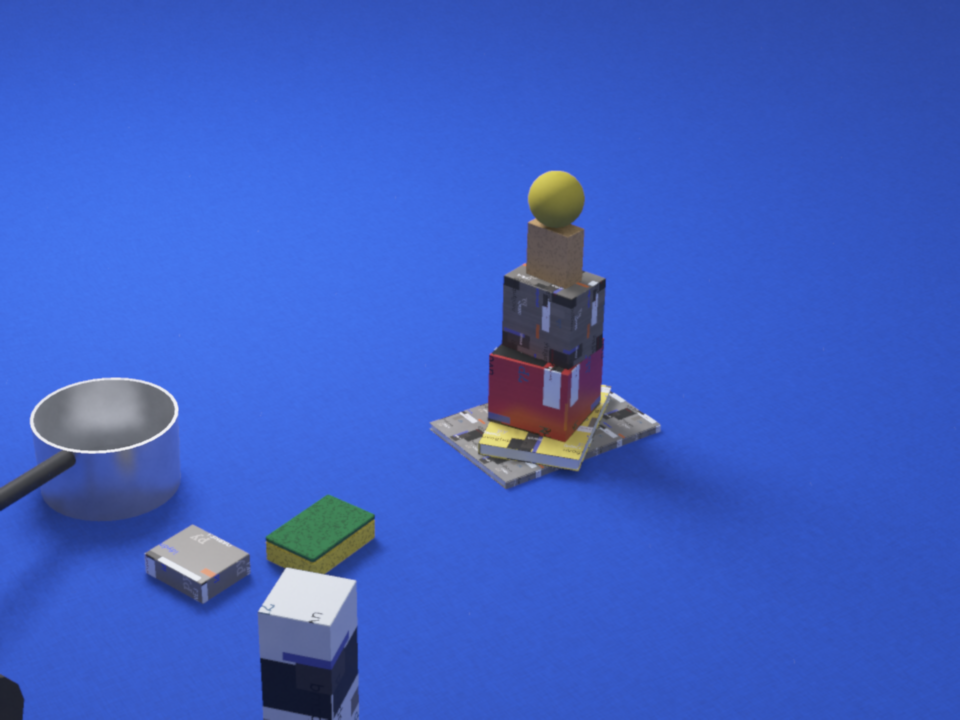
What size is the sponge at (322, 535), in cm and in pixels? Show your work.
True size ~ 11.7 cm
Endpoints: (280, 565), (362, 509)
Size in pixels = sqrt((362 - 280)**2 + (565 - 509)**2) = 99 px
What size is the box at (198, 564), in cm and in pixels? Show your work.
True size ~ 9.8 cm
Endpoints: (159, 544), (234, 582)
Size in pixels = sqrt((234 - 159)**2 + (582 - 544)**2) = 84 px
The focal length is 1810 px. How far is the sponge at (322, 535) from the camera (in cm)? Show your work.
Depth = focal length * true size / size in pixels = 1810 * 11.7 / 99 = 213.9 cm
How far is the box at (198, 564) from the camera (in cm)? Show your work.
Depth = focal length * true size / size in pixels = 1810 * 9.8 / 84 = 211.2 cm
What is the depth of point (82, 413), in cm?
219.9
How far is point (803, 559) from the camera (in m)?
2.053
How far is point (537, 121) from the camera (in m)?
3.200
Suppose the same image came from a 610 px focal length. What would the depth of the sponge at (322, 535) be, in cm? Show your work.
Depth = focal length * true size / size in pixels = 610 * 11.7 / 99 = 72.1 cm
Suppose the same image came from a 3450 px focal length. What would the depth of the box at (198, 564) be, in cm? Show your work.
Depth = focal length * true size / size in pixels = 3450 * 9.8 / 84 = 402.5 cm
